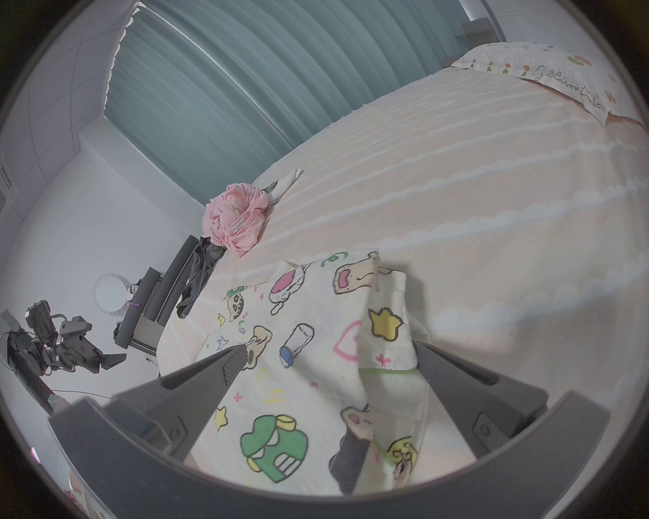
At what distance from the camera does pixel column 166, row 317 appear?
The picture puts pixel column 166, row 317 at a depth of 1.471 metres.
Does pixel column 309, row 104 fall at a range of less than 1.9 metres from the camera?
Yes
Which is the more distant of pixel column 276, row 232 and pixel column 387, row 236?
In terms of distance to the camera, between pixel column 276, row 232 and pixel column 387, row 236 the larger belongs to pixel column 276, row 232.
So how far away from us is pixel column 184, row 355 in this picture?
From the viewpoint of this photo, pixel column 184, row 355 is 0.344 metres away.
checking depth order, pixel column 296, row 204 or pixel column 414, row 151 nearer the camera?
Out of pixel column 296, row 204 and pixel column 414, row 151, closest to the camera is pixel column 414, row 151.
